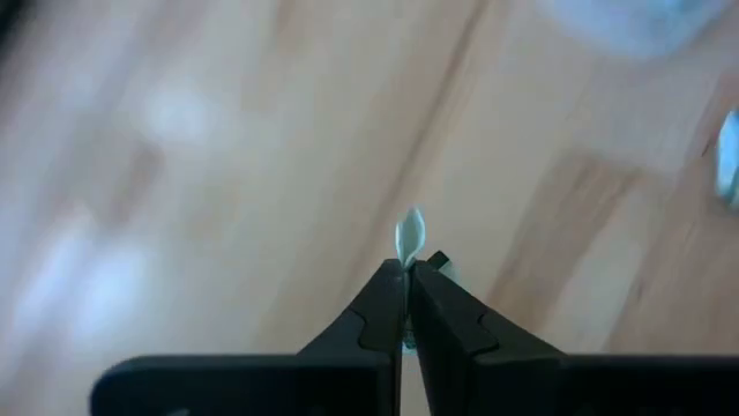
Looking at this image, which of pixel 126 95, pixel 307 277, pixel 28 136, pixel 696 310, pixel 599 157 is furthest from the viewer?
pixel 28 136

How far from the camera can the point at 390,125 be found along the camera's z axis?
18.0 centimetres

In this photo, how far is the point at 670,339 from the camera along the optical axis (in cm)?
12.8

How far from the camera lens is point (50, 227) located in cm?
23.5

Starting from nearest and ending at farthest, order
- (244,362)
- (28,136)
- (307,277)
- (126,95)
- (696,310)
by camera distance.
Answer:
(244,362) → (696,310) → (307,277) → (126,95) → (28,136)

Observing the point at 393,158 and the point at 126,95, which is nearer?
the point at 393,158

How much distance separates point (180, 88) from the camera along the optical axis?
0.750ft

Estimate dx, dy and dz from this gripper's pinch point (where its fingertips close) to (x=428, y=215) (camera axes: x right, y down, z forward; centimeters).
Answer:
(1.4, -1.7, 5.4)

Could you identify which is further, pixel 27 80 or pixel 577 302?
pixel 27 80

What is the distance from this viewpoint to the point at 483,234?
0.155m

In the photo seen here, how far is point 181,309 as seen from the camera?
191mm

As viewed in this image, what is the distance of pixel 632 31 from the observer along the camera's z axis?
15.3 centimetres

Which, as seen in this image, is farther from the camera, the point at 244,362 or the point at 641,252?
the point at 641,252

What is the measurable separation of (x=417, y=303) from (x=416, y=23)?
15.4 cm

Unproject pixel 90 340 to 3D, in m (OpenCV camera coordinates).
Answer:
(-0.156, 0.071, 0.204)

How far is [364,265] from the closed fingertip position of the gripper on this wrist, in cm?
6.0

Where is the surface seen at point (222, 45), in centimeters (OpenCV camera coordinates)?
(-9.2, -10.1, 22.6)

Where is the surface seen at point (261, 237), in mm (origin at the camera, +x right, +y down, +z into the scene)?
(-56, 13, 187)

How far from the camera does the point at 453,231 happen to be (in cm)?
15.9

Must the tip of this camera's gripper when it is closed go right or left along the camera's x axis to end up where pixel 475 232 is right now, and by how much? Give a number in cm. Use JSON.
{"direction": "right", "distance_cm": 3.3}

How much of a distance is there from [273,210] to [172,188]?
0.069 m

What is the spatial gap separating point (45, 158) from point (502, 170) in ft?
0.963

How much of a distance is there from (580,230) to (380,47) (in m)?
0.128

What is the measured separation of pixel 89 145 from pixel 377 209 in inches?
8.04

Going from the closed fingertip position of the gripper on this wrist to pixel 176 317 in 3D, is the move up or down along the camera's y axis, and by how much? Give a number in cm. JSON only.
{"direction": "down", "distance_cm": 3.5}

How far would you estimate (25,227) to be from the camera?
0.242 metres

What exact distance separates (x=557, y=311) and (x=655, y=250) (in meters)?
0.041
